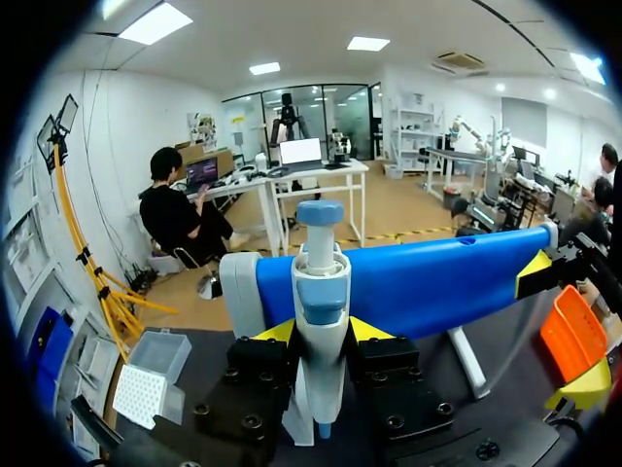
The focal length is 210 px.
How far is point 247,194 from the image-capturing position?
3.676 meters

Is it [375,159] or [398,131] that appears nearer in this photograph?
[398,131]

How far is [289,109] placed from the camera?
92.17 inches

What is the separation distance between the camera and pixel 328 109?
15.144 ft

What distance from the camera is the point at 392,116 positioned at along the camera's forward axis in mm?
3631

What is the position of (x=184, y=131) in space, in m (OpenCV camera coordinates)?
(-2.436, -1.987, 2.676)

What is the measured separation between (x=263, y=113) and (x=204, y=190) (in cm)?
439.4

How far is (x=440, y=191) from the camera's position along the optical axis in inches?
118.72

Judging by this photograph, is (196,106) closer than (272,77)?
Yes

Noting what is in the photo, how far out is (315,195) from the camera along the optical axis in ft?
9.880

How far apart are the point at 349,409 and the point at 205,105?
5.180 m

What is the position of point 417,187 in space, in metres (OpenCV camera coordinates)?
(1.710, -0.996, 3.294)

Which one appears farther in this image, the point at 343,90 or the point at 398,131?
the point at 343,90

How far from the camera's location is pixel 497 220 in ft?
5.562

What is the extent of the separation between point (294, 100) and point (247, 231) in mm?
4172

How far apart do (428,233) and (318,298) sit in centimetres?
228.1

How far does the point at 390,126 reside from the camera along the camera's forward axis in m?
3.833

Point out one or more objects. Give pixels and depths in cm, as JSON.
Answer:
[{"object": "pipette", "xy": [321, 282], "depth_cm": 7.9}]
